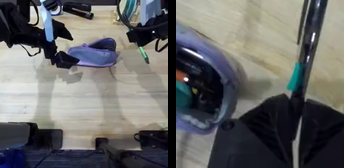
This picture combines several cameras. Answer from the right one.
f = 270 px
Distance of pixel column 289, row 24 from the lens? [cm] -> Approx. 32.9 cm.
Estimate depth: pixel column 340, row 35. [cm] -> Approx. 33.2 cm.
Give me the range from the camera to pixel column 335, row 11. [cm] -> Approx. 33.3 cm.
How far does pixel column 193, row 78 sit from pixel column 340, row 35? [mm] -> Approx. 186 mm.
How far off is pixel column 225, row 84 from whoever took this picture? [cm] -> Approx. 26.1 cm.
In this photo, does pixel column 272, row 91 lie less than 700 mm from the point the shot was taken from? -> Yep.
